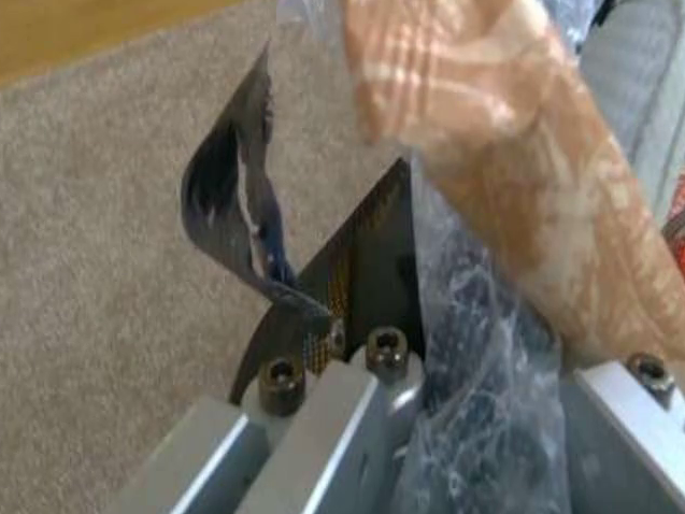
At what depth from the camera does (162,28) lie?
582mm

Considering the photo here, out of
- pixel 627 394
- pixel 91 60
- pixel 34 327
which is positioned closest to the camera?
pixel 627 394

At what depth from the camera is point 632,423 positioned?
0.256ft

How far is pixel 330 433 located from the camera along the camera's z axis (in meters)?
0.081

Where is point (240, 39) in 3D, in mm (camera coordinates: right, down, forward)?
(-119, -191, 612)

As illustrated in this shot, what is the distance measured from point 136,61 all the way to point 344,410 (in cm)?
54.8

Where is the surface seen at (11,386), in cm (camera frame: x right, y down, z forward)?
(-24.4, 7.1, 40.5)

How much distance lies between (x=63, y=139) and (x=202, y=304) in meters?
0.180

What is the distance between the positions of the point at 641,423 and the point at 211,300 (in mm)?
425

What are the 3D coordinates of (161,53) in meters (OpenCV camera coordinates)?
(-0.194, -0.166, 0.571)

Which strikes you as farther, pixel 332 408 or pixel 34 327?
pixel 34 327

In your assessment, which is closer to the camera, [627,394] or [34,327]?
[627,394]

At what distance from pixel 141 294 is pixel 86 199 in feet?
0.288

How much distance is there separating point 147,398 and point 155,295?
69mm

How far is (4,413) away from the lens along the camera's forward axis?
1.303 feet

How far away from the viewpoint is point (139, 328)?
44.6cm

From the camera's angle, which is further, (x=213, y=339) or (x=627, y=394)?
(x=213, y=339)

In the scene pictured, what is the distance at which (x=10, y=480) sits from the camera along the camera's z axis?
0.382m

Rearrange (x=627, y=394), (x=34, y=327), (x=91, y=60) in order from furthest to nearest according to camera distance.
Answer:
(x=91, y=60) → (x=34, y=327) → (x=627, y=394)

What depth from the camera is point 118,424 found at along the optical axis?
41.3 centimetres

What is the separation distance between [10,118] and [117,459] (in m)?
0.265

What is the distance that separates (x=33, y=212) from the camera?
1.521 feet

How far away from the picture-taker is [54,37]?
19.92 inches
